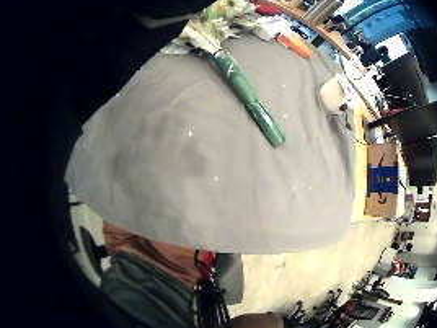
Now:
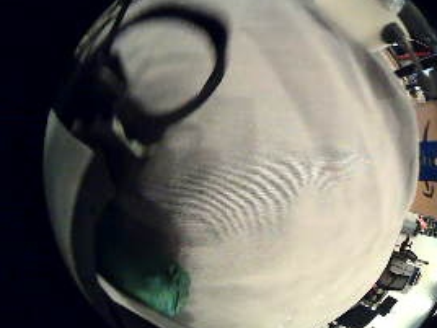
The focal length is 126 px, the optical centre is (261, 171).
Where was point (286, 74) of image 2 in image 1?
[314, 128]
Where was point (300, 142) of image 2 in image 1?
[313, 159]
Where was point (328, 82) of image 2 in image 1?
[332, 136]
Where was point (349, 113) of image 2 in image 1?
[340, 155]
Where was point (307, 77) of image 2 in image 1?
[322, 132]
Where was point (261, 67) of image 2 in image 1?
[305, 123]
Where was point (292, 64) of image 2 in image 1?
[317, 124]
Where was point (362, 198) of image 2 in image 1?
[341, 205]
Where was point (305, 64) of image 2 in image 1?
[323, 125]
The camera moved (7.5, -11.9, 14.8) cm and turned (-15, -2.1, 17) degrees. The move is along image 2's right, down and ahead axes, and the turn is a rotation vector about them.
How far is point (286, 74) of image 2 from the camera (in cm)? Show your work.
Match in image 1: (314, 128)
Lens distortion: too large to triangulate
Estimated depth: about 13.1 cm
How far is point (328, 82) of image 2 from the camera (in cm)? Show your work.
Match in image 1: (332, 136)
Lens distortion: too large to triangulate
Estimated depth: about 16.3 cm
